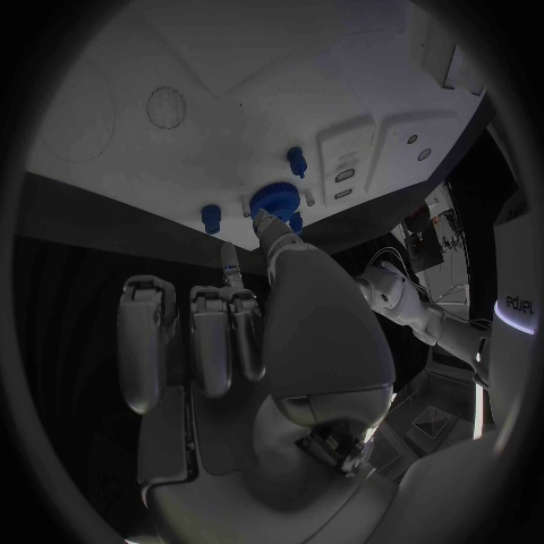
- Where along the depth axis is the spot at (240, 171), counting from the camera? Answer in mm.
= 123
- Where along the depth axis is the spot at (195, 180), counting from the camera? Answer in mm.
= 115
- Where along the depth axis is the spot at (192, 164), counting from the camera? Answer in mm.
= 99
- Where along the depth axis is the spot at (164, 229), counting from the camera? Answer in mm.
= 165
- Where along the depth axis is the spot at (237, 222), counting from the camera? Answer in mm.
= 204
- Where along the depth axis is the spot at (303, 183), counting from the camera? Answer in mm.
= 160
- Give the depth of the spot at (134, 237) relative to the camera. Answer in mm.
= 153
